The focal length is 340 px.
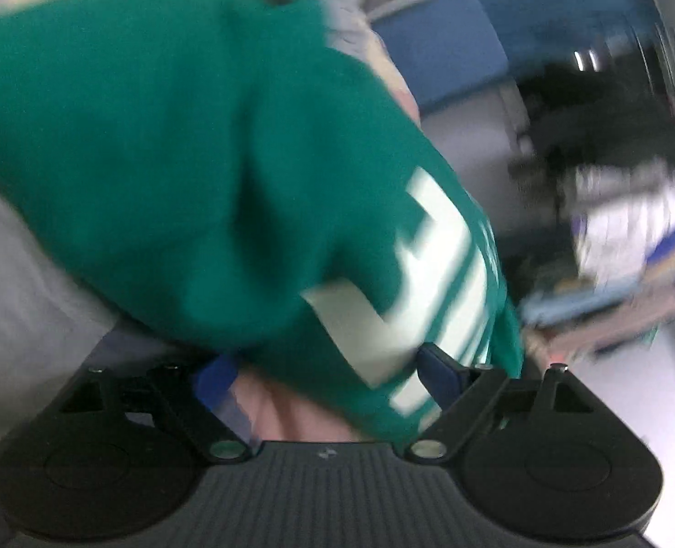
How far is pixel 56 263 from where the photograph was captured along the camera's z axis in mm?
90

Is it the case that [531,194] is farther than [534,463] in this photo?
Yes

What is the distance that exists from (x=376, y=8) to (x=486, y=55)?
465 millimetres

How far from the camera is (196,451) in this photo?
60 millimetres

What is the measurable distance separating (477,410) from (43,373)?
0.133m

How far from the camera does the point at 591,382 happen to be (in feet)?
6.811

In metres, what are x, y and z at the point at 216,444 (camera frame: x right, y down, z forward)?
(-0.025, 0.035, 0.062)

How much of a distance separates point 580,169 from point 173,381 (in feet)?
5.274

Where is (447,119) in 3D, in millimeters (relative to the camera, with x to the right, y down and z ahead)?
(797, -1112, 2227)

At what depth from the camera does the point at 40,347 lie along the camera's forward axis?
0.264 feet

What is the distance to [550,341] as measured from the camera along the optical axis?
70.69 inches

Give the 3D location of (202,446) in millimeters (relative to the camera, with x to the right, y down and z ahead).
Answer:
(-27, 35, 60)

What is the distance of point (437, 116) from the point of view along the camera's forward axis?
2.245m

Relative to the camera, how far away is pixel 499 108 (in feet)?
6.719

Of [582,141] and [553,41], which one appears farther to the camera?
[553,41]

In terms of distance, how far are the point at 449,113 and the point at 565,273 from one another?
136.3 centimetres

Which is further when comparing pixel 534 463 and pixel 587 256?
pixel 587 256

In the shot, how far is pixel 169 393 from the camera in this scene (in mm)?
78

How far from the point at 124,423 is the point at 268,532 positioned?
1.66 inches

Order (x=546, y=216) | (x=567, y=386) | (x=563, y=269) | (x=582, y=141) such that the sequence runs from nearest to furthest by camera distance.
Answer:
(x=567, y=386)
(x=582, y=141)
(x=563, y=269)
(x=546, y=216)

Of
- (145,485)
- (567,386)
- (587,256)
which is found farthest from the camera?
(587,256)

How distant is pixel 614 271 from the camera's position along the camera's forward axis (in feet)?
4.207

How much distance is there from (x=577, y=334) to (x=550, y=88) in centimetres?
143.5
